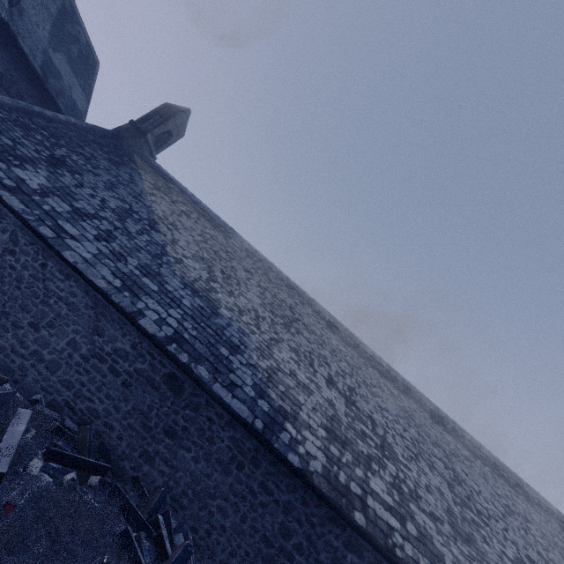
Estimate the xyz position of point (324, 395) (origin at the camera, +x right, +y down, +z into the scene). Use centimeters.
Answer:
(143, 378, 941)

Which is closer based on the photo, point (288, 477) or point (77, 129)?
point (288, 477)

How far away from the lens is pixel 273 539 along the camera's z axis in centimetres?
629

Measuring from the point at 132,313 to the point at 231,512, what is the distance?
514cm

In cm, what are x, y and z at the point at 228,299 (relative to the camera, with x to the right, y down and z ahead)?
(-192, 62, 1014)

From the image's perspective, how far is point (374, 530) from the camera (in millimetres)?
6645

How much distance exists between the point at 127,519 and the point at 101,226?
7705 millimetres

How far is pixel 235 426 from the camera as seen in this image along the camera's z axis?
6.86m

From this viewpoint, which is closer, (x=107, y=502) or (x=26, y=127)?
(x=107, y=502)

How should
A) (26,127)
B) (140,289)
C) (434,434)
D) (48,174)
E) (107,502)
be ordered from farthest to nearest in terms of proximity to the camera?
(434,434) → (26,127) → (48,174) → (140,289) → (107,502)

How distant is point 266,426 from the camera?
6984 mm

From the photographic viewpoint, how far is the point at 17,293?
6.87 m

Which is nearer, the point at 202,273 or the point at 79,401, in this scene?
the point at 79,401

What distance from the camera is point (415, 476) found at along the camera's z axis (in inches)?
365

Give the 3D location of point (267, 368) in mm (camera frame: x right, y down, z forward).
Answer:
(-445, 2655, 8625)

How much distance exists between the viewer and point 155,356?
7.00 m

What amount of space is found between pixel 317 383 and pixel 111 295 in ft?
22.4

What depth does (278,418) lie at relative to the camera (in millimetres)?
7453

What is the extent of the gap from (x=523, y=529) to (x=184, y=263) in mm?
16529

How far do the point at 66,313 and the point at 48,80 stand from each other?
13.1 metres

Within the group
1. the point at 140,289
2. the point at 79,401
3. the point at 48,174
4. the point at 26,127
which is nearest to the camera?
the point at 79,401

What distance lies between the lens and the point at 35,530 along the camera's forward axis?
3.76m

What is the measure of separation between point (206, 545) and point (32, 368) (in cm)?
551
